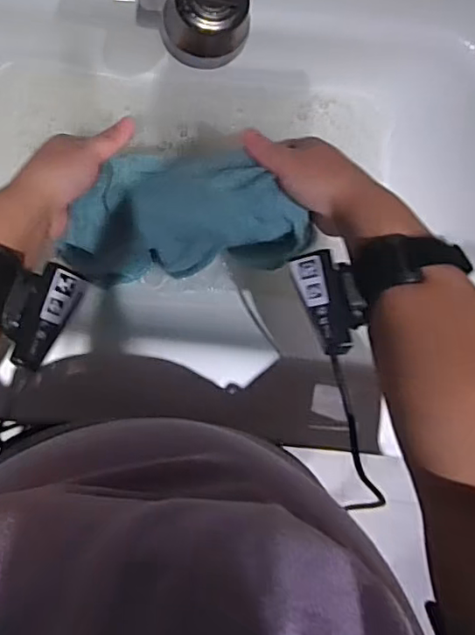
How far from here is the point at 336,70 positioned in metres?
0.583

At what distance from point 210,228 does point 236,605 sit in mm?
293

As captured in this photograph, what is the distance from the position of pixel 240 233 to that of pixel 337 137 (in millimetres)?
232

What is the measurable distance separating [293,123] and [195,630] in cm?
51.1

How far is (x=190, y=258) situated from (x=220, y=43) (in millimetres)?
222

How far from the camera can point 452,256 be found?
0.391m

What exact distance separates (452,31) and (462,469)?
0.439 meters

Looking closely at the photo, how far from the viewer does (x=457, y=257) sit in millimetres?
390

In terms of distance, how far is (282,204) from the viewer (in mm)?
445

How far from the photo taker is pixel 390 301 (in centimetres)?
36.5

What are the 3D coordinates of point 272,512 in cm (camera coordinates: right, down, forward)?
(1.2, 8.7, 28.8)

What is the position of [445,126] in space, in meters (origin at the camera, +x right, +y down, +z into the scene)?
(0.208, -0.205, 0.586)

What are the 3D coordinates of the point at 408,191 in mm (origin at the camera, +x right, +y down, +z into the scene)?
(174, -143, 607)

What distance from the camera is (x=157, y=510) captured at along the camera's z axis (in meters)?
0.264

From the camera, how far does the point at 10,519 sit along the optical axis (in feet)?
0.803

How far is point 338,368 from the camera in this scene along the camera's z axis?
1.324ft

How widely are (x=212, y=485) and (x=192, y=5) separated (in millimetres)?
267

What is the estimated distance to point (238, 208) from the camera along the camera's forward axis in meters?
0.445
